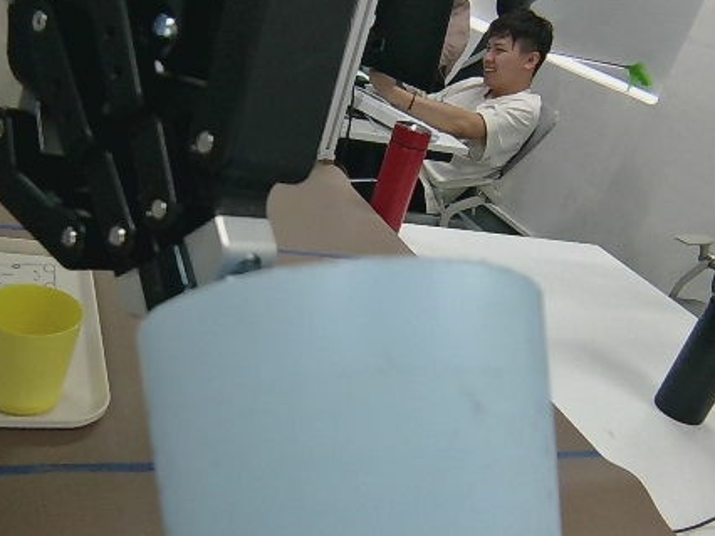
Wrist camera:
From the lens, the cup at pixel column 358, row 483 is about 11 centimetres away.
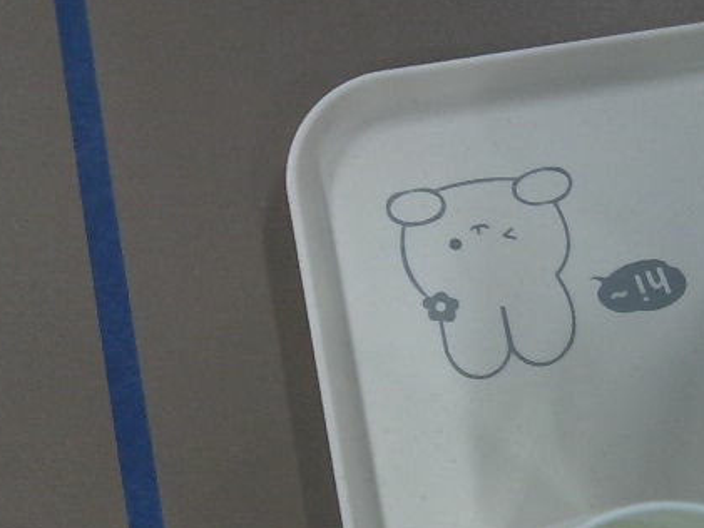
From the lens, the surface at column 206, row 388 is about 24 centimetres away.
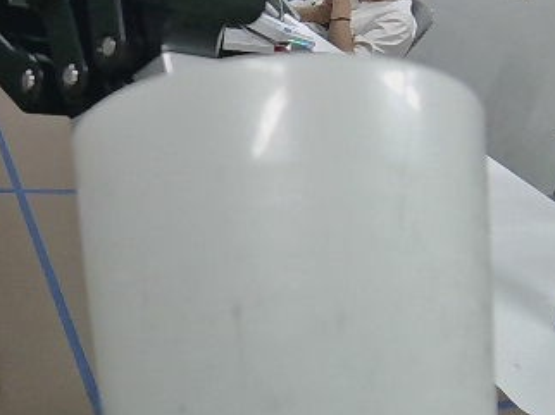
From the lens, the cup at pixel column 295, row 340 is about 12 centimetres away.
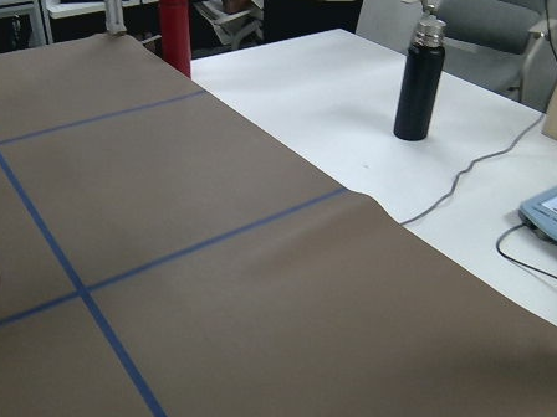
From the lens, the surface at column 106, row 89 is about 108 centimetres away.
